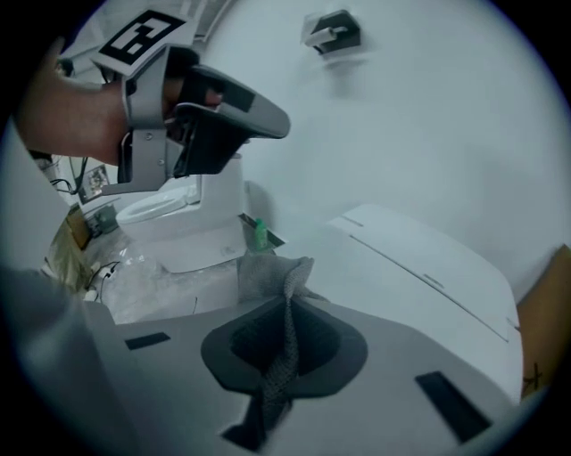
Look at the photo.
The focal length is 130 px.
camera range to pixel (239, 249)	84.4 centimeters
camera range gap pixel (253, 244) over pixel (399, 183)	63.3 centimeters
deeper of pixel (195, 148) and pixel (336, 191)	pixel (336, 191)
